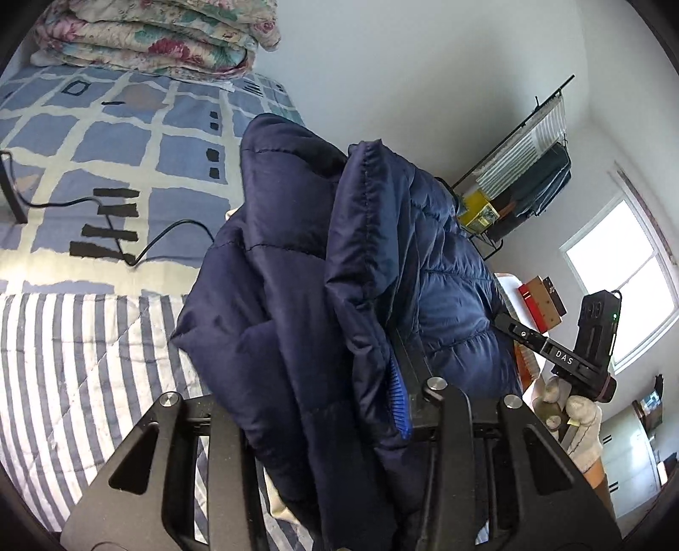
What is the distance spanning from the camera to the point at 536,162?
1.51 metres

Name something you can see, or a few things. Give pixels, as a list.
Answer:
- bed [85,339]
- folded floral quilt [148,38]
- black cable [163,233]
- navy puffer jacket [296,263]

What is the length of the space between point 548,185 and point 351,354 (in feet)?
7.25

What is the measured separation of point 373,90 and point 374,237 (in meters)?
1.25

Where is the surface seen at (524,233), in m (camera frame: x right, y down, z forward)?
(2.205, -0.417, 2.559)

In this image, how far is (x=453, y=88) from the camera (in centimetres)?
108.6

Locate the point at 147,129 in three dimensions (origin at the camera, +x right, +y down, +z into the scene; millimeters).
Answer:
(-324, -235, 305)

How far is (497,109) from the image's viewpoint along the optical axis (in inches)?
49.79

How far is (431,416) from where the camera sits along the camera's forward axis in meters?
0.07

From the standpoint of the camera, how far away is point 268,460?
0.06 m

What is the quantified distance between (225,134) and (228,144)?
0.04m

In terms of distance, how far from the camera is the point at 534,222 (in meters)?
2.48

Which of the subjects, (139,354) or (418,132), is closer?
(139,354)

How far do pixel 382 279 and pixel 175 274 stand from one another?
220 mm

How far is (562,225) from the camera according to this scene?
2.24 meters

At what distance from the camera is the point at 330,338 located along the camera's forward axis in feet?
0.29

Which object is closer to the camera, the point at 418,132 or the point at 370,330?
the point at 370,330

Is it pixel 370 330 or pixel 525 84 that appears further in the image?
pixel 525 84
